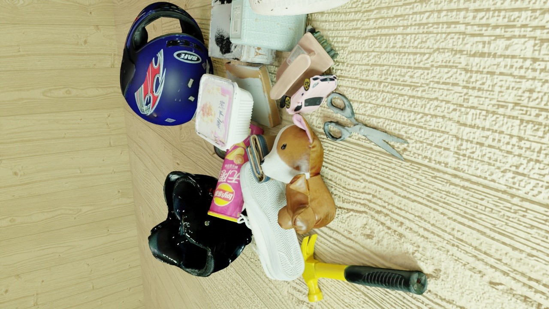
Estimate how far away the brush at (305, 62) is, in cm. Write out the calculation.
Edge pixels: (270, 97), (326, 50)
Physical span across the view ≈ 12.3 cm
Span in the image = √((326 - 270)² + (97 - 50)²) = 73 px
Focal length ≈ 390 px
Depth = focal length · physical span / span in the image = 390 · 12.3 / 73 = 65.7 cm
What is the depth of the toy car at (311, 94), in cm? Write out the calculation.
Edge pixels: (290, 114), (332, 75)
Physical span across the view ≈ 9.8 cm
Span in the image = √((332 - 290)² + (114 - 75)²) = 57 px
Depth = focal length · physical span / span in the image = 390 · 9.8 / 57 = 67.1 cm
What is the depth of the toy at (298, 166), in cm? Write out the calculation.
Edge pixels: (293, 115), (327, 225)
Physical span across the view ≈ 20.3 cm
Span in the image = √((327 - 293)² + (225 - 115)²) = 115 px
Depth = focal length · physical span / span in the image = 390 · 20.3 / 115 = 68.8 cm
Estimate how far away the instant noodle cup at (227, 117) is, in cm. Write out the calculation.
Edge pixels: (223, 77), (223, 150)
Physical span across the view ≈ 15.2 cm
Span in the image = 150 - 77 = 73 px
Depth = focal length · physical span / span in the image = 390 · 15.2 / 73 = 81.2 cm
